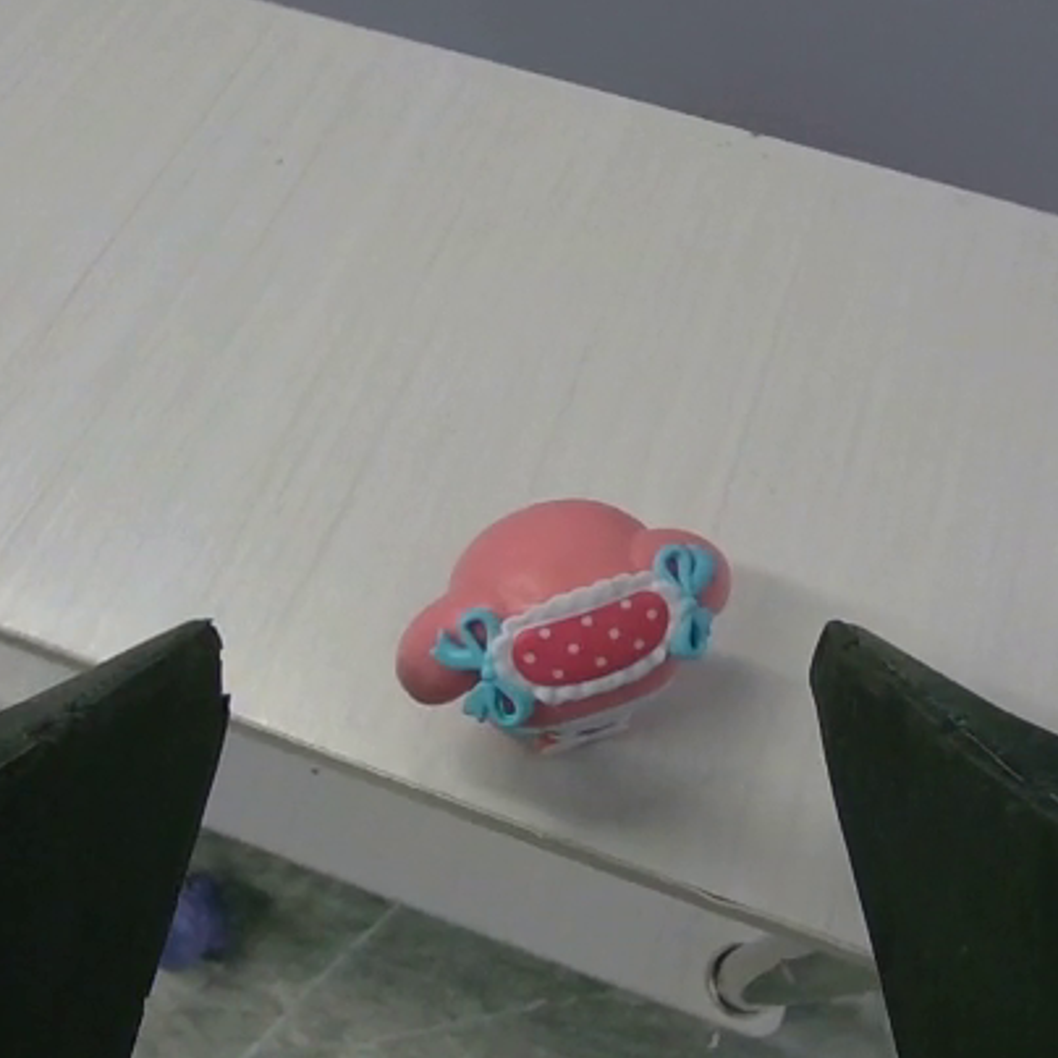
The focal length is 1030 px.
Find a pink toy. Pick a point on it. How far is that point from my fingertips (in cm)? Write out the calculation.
Where the fingertips would meet: at (517, 646), depth ≈ 14.9 cm
Pink toy: at (572, 608), depth ≈ 16.1 cm
Ahead = object depth - fingertip depth = 16.1 - 14.9 = 1.2 cm
Right of the fingertips ≈ 0.8 cm
Down from the fingertips ≈ -0.4 cm
Distance = √(ahead² + right² + down²) = √(1.2² + 0.8² + (-0.4)²) = 1.5 cm
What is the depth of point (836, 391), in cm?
24.7
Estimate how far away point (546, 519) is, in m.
0.178
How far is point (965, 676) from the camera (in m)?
0.215
